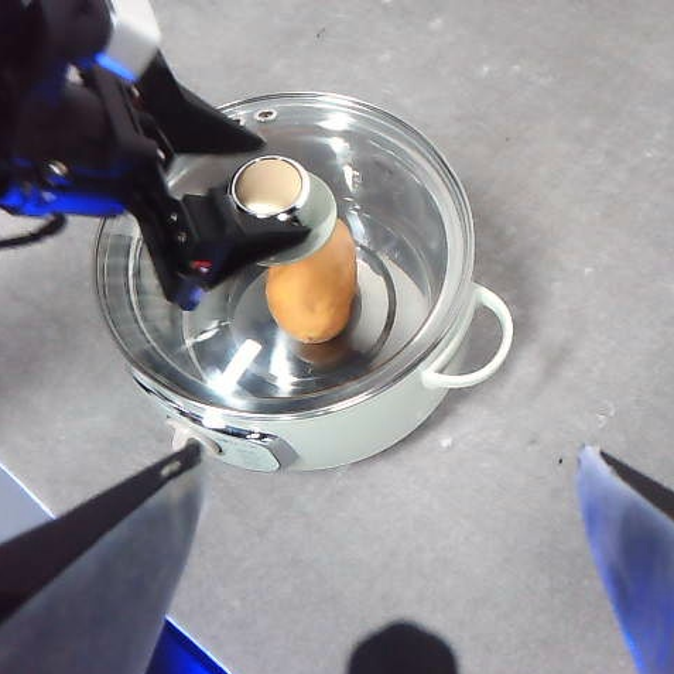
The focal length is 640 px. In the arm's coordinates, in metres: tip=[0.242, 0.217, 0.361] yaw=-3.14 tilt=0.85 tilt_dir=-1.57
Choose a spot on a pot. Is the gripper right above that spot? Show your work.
Pot: at (352, 433)
Where the gripper would land: (385, 607)
Offset right in the picture ≈ -0.022 m
Offset up in the picture ≈ 0.093 m
Picture right, in the arm's axes = (cos(yaw), sin(yaw)) = (cos(-3.14), sin(-3.14)) = (-1.000, -0.002)
Picture up, in the arm's axes = (-sin(yaw), cos(yaw)) = (0.002, -1.000)
Move = offset right · picture right + offset up · picture up = -0.022 · (-1.000, -0.002) + 0.093 · (0.002, -1.000) = (0.022, -0.093) m
Target = tip + move = (0.242, 0.217) + (0.022, -0.093) = (0.264, 0.124) m
Distance to move = √(0.022² + (-0.093)²) = 0.096 m
Lined up (within 0.02 m)? 0.096 ≥ 0.02, so no
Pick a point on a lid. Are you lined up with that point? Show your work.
Lid: at (396, 182)
Where the gripper would land: (385, 607)
Offset right in the picture ≈ 0.003 m
Offset up in the picture ≈ 0.267 m
Picture right, in the arm's axes = (cos(yaw), sin(yaw)) = (cos(-3.14), sin(-3.14)) = (-1.000, -0.002)
Picture up, in the arm's axes = (-sin(yaw), cos(yaw)) = (0.002, -1.000)
Move = offset right · picture right + offset up · picture up = 0.003 · (-1.000, -0.002) + 0.267 · (0.002, -1.000) = (-0.002, -0.267) m
Target = tip + move = (0.242, 0.217) + (-0.002, -0.267) = (0.240, -0.050) m
Distance to move = √((-0.002)² + (-0.267)²) = 0.267 m
Lined up (within 0.02 m)? 0.267 ≥ 0.02, so no
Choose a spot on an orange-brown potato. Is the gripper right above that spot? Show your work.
Orange-brown potato: at (312, 290)
Where the gripper would land: (385, 607)
Offset right in the picture ≈ -0.052 m
Offset up in the picture ≈ 0.188 m
Picture right, in the arm's axes = (cos(yaw), sin(yaw)) = (cos(-3.14), sin(-3.14)) = (-1.000, -0.002)
Picture up, in the arm's axes = (-sin(yaw), cos(yaw)) = (0.002, -1.000)
Move = offset right · picture right + offset up · picture up = -0.052 · (-1.000, -0.002) + 0.188 · (0.002, -1.000) = (0.052, -0.188) m
Target = tip + move = (0.242, 0.217) + (0.052, -0.188) = (0.294, 0.029) m
Distance to move = √(0.052² + (-0.188)²) = 0.195 m
Lined up (within 0.02 m)? 0.195 ≥ 0.02, so no
